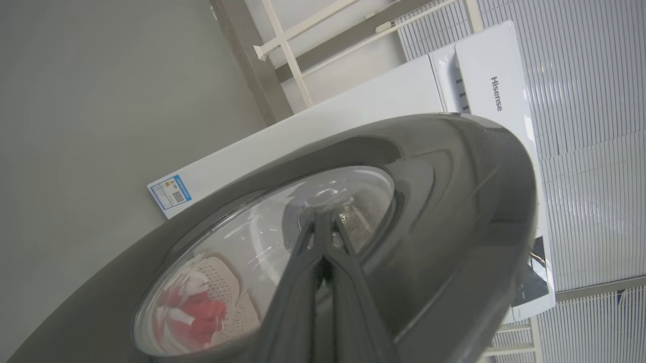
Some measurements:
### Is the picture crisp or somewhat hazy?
Somewhat hazy

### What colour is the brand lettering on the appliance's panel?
Dark grey or black

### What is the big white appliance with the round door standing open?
A front-loading washing machine

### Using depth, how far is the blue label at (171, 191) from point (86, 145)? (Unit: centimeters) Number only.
18.8

